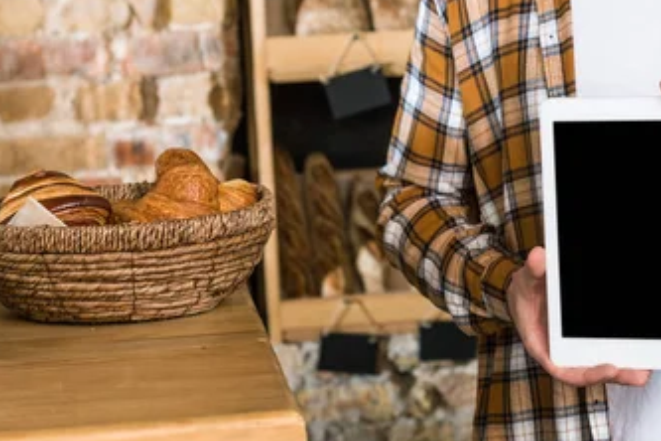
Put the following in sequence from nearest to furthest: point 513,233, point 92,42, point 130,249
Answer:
point 130,249 < point 513,233 < point 92,42

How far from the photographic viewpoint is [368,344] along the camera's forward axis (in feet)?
9.26

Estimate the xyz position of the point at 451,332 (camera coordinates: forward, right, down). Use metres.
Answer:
(2.84, 0.21, 0.19)

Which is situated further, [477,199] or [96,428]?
[477,199]

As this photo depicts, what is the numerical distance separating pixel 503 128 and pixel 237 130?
1356 mm

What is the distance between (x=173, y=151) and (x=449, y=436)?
140cm

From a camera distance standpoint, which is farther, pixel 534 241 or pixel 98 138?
pixel 98 138

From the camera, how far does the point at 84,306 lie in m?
1.53

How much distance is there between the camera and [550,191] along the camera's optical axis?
1466mm

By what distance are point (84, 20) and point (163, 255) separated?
126 cm

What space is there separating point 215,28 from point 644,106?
1401 mm

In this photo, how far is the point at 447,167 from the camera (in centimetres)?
182

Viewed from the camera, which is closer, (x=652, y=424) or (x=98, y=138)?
(x=652, y=424)

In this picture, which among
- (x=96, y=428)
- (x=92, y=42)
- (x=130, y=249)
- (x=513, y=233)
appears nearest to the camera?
(x=96, y=428)

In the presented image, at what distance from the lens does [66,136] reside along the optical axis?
272 cm

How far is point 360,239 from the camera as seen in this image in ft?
9.52

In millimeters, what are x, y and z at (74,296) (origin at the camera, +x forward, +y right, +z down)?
(1525, -236, 70)

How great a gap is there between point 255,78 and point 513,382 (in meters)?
1.12

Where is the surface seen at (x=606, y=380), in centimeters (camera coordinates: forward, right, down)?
(147, 25, 14)

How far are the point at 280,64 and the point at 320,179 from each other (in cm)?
29

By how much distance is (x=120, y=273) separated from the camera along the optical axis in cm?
151

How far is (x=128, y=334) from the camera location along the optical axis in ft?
4.96

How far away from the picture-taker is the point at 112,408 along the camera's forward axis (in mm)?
1277
